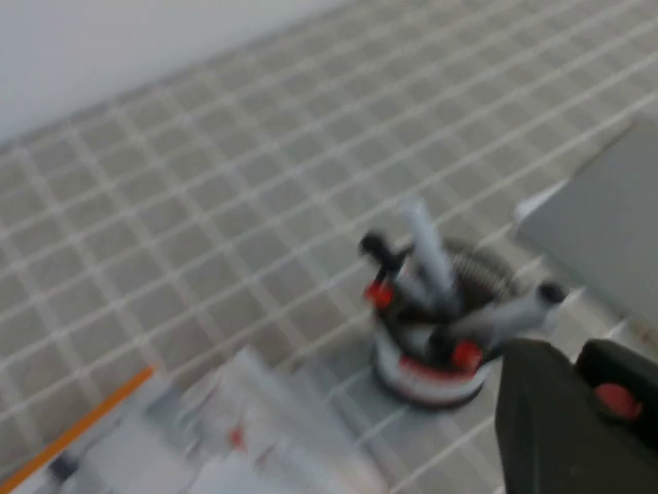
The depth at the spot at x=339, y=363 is 450 millimetres.
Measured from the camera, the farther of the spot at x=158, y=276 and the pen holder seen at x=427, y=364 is the spot at x=158, y=276.
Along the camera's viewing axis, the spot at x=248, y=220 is 521 millimetres out.
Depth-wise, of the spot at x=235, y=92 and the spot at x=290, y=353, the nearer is the spot at x=290, y=353.
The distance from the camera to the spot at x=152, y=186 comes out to 541 millimetres.
